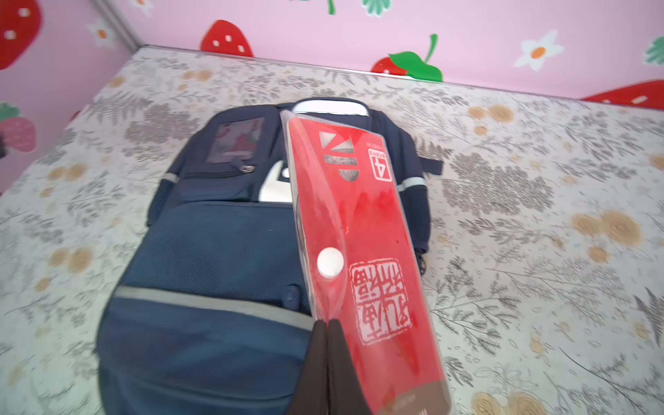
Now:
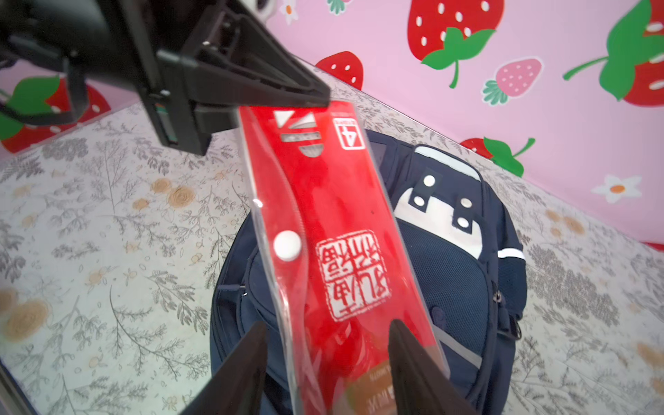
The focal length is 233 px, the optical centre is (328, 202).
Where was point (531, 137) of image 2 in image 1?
[432, 34]
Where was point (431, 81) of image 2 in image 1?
[310, 16]
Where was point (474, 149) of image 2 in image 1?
[386, 71]
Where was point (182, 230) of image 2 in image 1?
[87, 292]
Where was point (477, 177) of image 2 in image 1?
[364, 112]
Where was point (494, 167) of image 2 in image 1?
[406, 84]
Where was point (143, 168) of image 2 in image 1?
[37, 246]
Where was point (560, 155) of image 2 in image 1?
[468, 41]
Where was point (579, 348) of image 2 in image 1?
[509, 248]
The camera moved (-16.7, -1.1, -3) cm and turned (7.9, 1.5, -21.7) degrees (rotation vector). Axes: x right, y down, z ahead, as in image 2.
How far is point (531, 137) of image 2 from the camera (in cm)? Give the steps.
In image 1: (432, 34)
Lens distortion: small, but non-square pixels can throw off triangulation
Estimated depth ≈ 48.9 cm
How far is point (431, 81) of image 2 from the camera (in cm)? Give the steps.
In image 1: (310, 16)
Lens distortion: small, but non-square pixels can throw off triangulation
Estimated depth ≈ 53.4 cm
